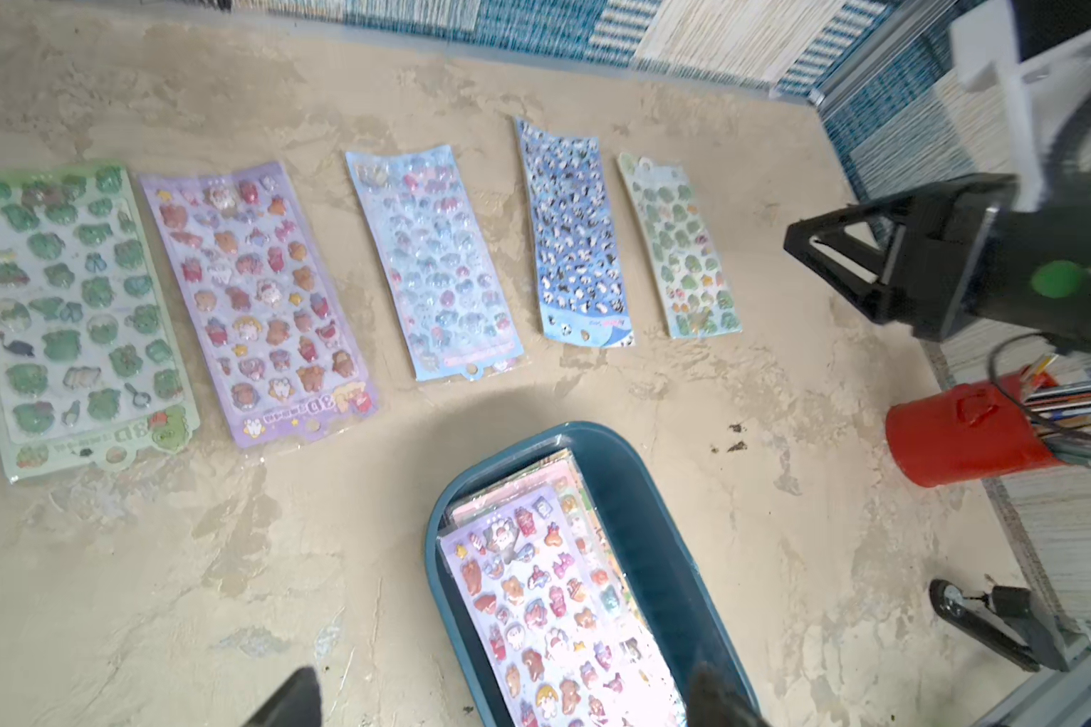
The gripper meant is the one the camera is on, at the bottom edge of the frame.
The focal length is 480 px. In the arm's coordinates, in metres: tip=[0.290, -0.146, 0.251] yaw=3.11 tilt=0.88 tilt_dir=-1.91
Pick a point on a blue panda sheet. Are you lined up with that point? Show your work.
Blue panda sheet: at (580, 289)
Going straight down, the gripper lands at: (378, 628)
Error right in the picture ≈ 0.153 m
Error up in the picture ≈ 0.265 m
Picture right, in the arm's axes = (cos(yaw), sin(yaw)) = (cos(3.11), sin(3.11)) = (-1.000, 0.032)
Picture up, in the arm's axes = (-sin(yaw), cos(yaw)) = (-0.032, -1.000)
Move = error right · picture right + error up · picture up = 0.153 · (-1.000, 0.032) + 0.265 · (-0.032, -1.000) = (-0.161, -0.260) m
Target = tip + move = (0.290, -0.146) + (-0.161, -0.260) = (0.129, -0.406) m
Length of the move = √((-0.161)² + (-0.260)²) = 0.306 m
Lined up (within 0.02 m)? 0.306 ≥ 0.02, so no
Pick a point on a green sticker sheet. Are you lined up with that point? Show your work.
Green sticker sheet: at (81, 360)
Going straight down, the gripper lands at: (378, 628)
Error right in the picture ≈ -0.189 m
Error up in the picture ≈ 0.142 m
Picture right, in the arm's axes = (cos(yaw), sin(yaw)) = (cos(3.11), sin(3.11)) = (-1.000, 0.032)
Picture up, in the arm's axes = (-sin(yaw), cos(yaw)) = (-0.032, -1.000)
Move = error right · picture right + error up · picture up = -0.189 · (-1.000, 0.032) + 0.142 · (-0.032, -1.000) = (0.184, -0.148) m
Target = tip + move = (0.290, -0.146) + (0.184, -0.148) = (0.474, -0.294) m
Length of the move = √(0.184² + (-0.148)²) = 0.236 m
Lined up (within 0.02 m)? 0.236 ≥ 0.02, so no
